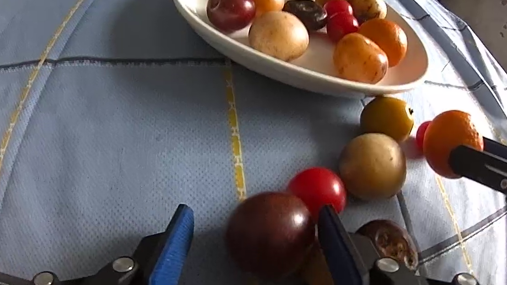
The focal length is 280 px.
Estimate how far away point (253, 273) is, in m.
0.107
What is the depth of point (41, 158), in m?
0.135
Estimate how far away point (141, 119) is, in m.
0.166
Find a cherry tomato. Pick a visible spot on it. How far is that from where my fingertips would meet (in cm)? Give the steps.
Where the fingertips would meet: pixel (254, 214), depth ≈ 13.1 cm
Cherry tomato: pixel (316, 186), depth ≈ 13.4 cm
Forward = object depth - fingertip depth = 13.4 - 13.1 = 0.3 cm
Right of the fingertips ≈ 3.0 cm
Down from the fingertips ≈ -1.3 cm
Distance = √(forward² + right² + down²) = √(0.3² + 3.0² + (-1.3)²) = 3.3 cm
